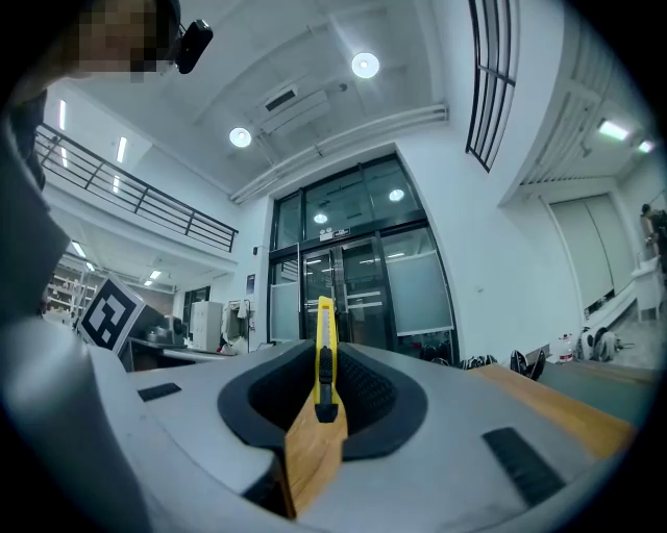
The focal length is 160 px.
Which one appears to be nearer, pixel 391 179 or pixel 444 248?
pixel 444 248

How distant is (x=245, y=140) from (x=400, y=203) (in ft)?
11.88

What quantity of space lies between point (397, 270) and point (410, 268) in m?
0.20

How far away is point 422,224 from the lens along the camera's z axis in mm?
2389

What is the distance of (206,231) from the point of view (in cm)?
326.4

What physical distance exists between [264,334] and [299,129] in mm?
4944

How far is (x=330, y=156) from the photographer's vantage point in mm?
3333

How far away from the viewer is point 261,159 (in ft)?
12.98

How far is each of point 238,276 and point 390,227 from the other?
3.61 meters

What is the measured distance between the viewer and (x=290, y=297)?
10.534 ft

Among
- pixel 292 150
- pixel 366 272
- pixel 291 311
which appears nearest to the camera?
pixel 366 272

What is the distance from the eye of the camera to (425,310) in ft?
6.77

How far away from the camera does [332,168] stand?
342.1cm

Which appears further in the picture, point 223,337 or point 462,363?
point 223,337

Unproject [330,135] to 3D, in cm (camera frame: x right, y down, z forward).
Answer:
(5.8, -332.3, 340.7)

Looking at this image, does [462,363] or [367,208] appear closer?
[462,363]

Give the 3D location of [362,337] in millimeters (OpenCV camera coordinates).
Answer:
(531, 1173, 2334)

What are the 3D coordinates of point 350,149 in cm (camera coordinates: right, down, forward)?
(51.0, -266.2, 315.5)

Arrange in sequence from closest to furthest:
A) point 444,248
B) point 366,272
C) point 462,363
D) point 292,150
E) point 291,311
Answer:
point 462,363 < point 444,248 < point 366,272 < point 291,311 < point 292,150

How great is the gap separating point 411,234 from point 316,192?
2526 millimetres

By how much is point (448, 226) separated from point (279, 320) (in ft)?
11.57

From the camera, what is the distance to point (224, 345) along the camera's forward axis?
2.73m

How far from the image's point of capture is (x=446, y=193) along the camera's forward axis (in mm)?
2060
